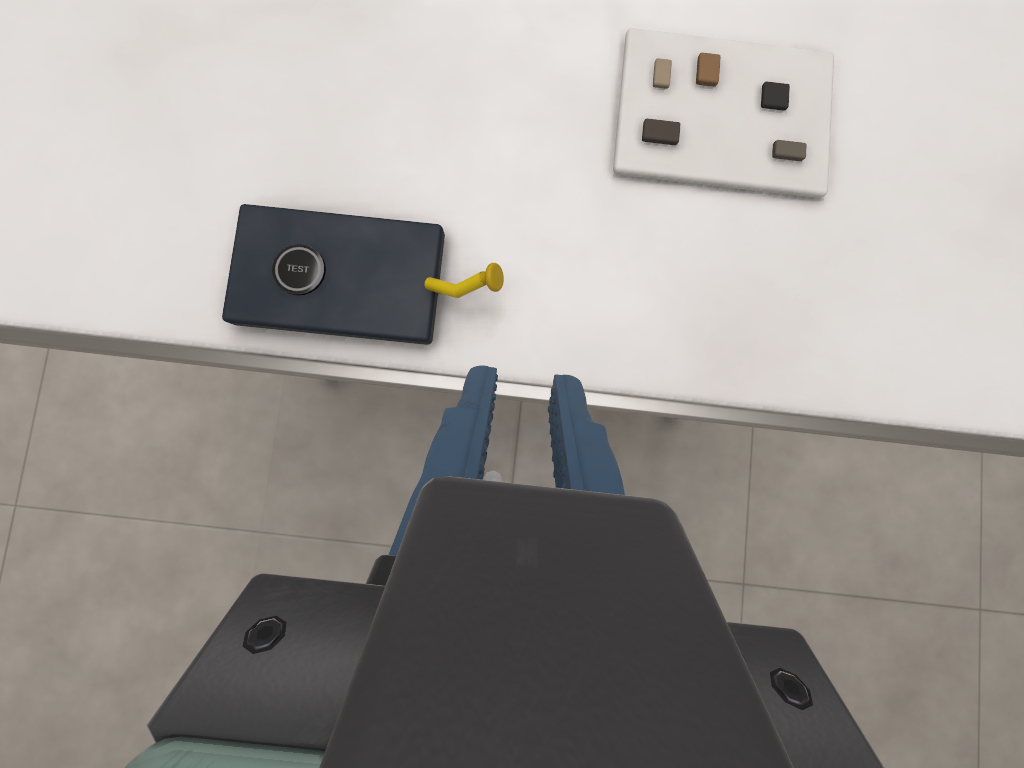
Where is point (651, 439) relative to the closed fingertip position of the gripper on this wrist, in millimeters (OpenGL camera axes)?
(351, -139, -879)

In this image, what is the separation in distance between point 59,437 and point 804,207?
155.3 centimetres

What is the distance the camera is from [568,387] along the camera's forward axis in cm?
15.3

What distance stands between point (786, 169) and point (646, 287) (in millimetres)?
152

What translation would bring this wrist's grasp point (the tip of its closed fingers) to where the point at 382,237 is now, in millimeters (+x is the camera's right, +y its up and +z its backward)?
(-105, 116, -151)

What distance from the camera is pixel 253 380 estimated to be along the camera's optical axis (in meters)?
1.041

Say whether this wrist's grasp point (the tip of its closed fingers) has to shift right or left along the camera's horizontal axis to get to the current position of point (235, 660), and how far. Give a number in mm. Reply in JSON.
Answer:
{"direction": "left", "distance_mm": 38}

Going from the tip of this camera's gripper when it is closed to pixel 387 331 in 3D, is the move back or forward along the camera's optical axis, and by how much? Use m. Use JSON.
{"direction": "forward", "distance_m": 0.145}

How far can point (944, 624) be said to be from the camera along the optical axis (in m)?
1.023

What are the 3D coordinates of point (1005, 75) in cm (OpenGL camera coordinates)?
(43.4, 27.1, -36.1)

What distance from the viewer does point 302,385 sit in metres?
1.042

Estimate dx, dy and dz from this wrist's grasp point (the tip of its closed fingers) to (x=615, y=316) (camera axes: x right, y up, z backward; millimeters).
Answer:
(80, 57, -168)

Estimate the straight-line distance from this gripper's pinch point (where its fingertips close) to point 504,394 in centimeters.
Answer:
15.6

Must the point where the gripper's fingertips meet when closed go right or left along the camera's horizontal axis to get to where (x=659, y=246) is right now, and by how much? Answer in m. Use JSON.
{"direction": "right", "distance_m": 0.118}

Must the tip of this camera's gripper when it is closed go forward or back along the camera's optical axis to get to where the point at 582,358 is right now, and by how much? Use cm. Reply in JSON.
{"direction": "forward", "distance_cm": 16.4}

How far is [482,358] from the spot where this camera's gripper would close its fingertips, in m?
0.167

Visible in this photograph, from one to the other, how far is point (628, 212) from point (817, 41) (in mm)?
233

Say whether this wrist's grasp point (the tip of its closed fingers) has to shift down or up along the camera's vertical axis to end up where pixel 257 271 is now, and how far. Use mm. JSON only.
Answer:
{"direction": "up", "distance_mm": 88}

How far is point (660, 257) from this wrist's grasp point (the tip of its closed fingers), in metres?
0.235

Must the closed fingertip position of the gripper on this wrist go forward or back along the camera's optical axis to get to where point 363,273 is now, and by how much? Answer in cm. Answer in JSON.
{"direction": "forward", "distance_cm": 14.8}
